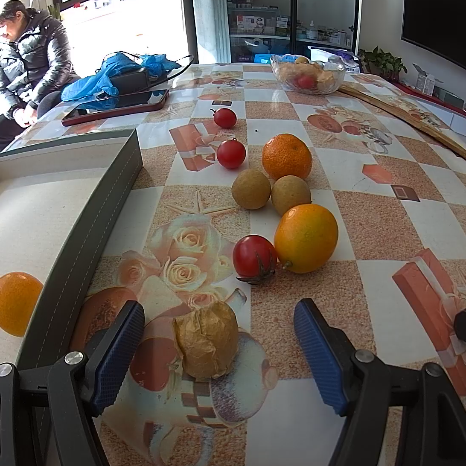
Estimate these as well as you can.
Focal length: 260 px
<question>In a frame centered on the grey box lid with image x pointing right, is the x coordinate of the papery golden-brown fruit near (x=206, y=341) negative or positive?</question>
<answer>Positive.</answer>
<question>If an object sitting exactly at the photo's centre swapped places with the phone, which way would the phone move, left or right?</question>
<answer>Right.</answer>
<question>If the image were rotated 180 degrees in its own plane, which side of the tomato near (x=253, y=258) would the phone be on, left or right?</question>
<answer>Right.</answer>
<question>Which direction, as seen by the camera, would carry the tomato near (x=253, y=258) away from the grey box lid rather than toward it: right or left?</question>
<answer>Right.</answer>
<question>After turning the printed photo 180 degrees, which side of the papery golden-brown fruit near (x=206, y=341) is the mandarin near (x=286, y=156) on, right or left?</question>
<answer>Left.</answer>
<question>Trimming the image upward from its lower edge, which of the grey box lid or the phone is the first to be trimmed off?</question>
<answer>The grey box lid.</answer>
